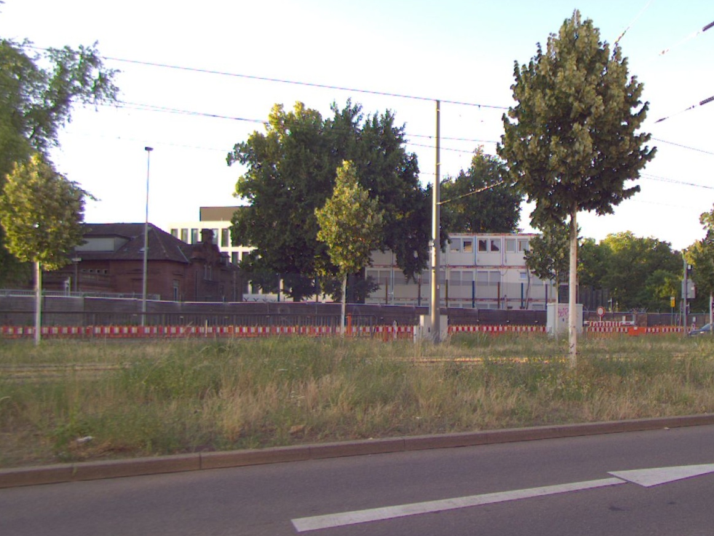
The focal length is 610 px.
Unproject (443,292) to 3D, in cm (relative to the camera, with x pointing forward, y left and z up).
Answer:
(5346, -779, -211)

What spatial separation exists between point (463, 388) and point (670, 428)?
3.18 m

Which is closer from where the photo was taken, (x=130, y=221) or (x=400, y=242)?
(x=400, y=242)

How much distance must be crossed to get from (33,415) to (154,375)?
71.5 inches

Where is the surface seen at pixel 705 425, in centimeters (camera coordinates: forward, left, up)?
(723, -447, -194)

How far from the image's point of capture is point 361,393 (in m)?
7.95

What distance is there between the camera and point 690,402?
26.4ft

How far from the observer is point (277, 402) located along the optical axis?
7.54m

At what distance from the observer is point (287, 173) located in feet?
154

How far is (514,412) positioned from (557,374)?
2600mm

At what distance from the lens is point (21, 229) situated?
19.9m

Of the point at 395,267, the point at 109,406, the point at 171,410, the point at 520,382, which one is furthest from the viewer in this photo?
the point at 395,267

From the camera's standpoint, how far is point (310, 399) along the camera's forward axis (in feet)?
26.6

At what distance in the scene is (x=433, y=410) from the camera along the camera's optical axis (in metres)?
7.58

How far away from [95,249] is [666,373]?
193 ft

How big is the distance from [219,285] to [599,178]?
65.3 m

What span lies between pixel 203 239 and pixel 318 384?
5880 centimetres

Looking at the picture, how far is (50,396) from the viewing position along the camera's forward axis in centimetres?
857

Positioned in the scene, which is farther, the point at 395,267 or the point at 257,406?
the point at 395,267

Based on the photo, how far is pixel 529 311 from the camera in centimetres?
4419

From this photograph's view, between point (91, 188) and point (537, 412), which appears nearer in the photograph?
point (537, 412)

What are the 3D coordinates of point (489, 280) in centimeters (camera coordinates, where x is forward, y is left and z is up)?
(5285, -1179, -106)

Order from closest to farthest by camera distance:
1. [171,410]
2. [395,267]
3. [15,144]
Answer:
[171,410] < [15,144] < [395,267]
